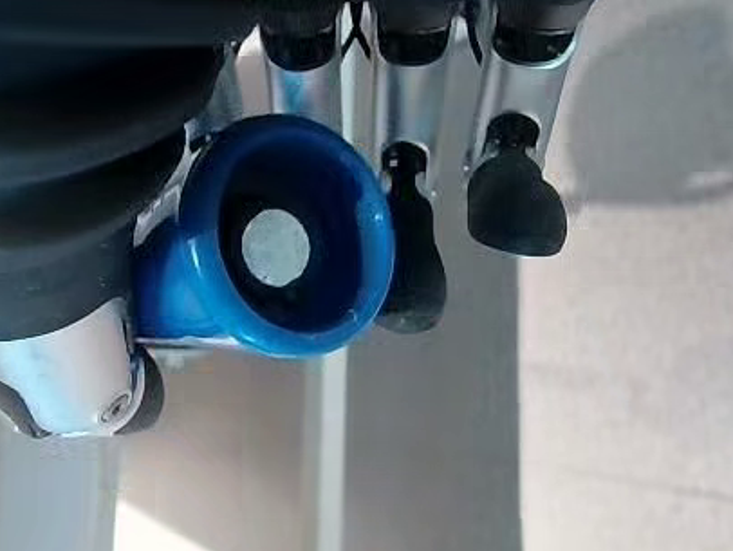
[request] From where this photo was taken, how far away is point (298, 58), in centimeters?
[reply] approx. 14.2cm
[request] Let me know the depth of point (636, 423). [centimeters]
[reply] approx. 55.9cm
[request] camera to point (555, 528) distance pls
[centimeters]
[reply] approx. 59.7cm
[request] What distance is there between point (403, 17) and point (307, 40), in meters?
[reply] approx. 0.023m
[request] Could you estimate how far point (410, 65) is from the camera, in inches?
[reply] approx. 5.9in
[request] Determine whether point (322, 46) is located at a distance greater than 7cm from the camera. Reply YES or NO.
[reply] YES
